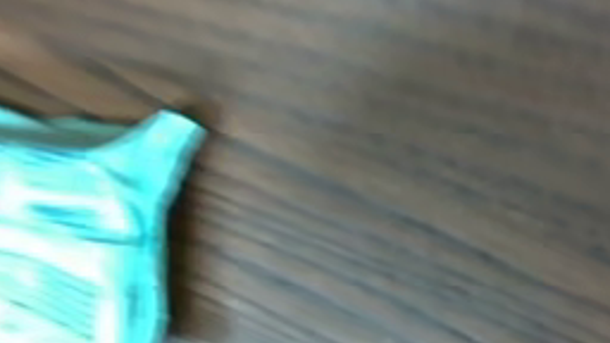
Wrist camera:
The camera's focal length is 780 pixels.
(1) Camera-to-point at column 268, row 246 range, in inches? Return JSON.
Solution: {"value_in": 7.9}
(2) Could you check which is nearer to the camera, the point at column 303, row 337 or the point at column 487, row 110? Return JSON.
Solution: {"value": "point at column 487, row 110"}
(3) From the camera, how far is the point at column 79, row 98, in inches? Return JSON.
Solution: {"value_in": 8.0}
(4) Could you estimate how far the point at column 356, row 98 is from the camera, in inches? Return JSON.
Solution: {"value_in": 7.2}
